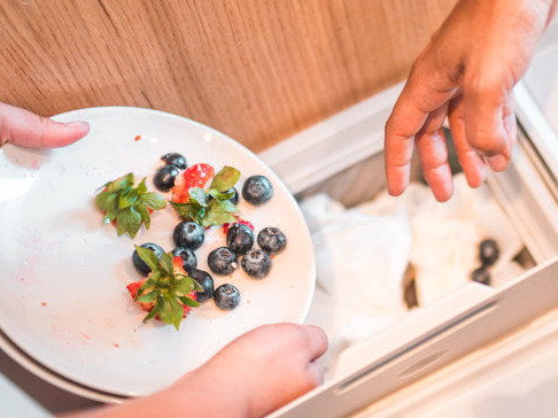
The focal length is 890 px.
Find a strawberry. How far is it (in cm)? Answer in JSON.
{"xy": [164, 288], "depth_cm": 53.2}
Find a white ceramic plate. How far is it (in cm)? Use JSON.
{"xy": [93, 265], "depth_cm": 55.6}
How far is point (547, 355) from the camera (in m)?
0.575
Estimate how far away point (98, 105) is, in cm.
59.6
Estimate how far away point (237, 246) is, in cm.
56.6
